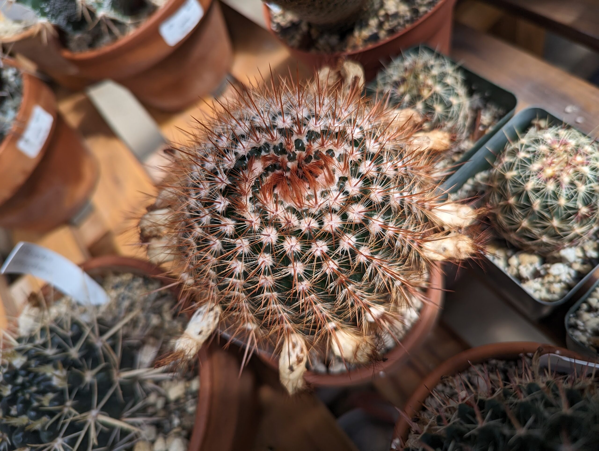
> How far back from the lens is the cactus crown @ <301, 218>? Answer in m. Tell me briefly.
I'd say 0.155 meters.
> how far away is the plastic pot @ <388, 357> from the camera in this shot
Answer in m. Tell me briefly.
0.193 meters from the camera.
> Need depth of the spot at <293, 263> from the camera. Answer in m. Tell me briefly.
It's about 0.154 meters away.
> What is the distance between the camera and the spot at <588, 217>? Answer in m. Tell me briefly.
It's 0.191 meters away.
> Which has the larger distance to the camera, the spot at <423, 322> or the spot at <363, 162>? Tell me briefly.
The spot at <423, 322> is the farther one.
